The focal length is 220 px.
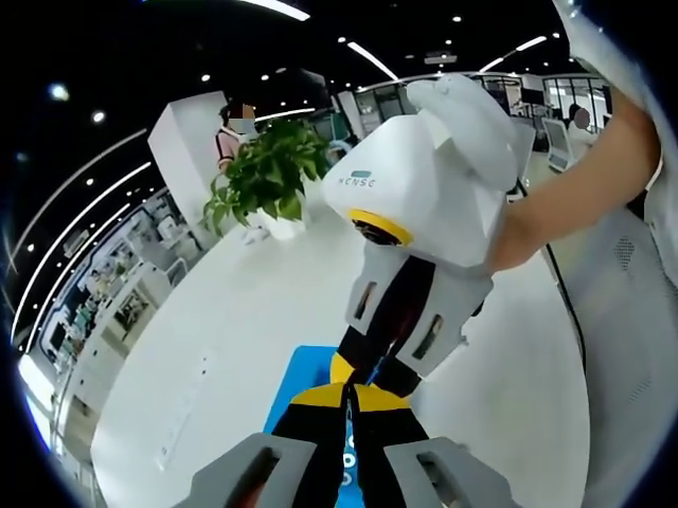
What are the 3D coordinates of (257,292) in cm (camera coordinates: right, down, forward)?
(-21.6, 4.0, 48.1)

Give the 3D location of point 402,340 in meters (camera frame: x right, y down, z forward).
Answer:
(0.029, 0.037, 0.123)

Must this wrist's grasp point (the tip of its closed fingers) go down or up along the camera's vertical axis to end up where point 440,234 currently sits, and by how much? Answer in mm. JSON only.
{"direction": "up", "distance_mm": 73}

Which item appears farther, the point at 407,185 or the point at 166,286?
the point at 166,286

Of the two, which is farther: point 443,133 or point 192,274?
point 192,274

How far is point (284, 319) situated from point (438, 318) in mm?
324

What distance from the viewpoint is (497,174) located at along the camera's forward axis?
0.062 metres

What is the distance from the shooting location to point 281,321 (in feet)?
1.257

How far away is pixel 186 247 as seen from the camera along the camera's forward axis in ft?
6.934

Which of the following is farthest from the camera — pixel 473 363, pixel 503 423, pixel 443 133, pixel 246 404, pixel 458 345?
pixel 246 404

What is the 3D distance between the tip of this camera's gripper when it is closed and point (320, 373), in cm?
17.7

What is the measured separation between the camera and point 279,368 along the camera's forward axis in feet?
0.990

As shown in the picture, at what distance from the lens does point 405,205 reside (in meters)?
0.066

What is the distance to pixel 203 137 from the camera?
2060 millimetres

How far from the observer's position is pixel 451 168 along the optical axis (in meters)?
0.065

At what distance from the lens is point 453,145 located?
0.062 meters

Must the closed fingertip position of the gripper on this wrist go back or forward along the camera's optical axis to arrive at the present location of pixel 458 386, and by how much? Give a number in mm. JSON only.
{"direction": "forward", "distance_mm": 90}

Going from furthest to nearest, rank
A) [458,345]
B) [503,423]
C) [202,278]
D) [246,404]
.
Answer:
[202,278], [246,404], [503,423], [458,345]

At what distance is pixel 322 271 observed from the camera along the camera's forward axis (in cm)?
45.8

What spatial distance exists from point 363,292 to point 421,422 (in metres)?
0.164

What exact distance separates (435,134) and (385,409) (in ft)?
0.356

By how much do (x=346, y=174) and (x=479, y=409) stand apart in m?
0.245

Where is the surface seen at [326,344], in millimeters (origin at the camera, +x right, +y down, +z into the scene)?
(-37, 101, 313)

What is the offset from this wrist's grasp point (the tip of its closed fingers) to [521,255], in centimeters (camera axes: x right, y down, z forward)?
(11.0, -7.2, 0.3)

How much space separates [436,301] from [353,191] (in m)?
0.072

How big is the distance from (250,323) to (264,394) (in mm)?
170

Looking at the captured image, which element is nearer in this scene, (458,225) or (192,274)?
(458,225)
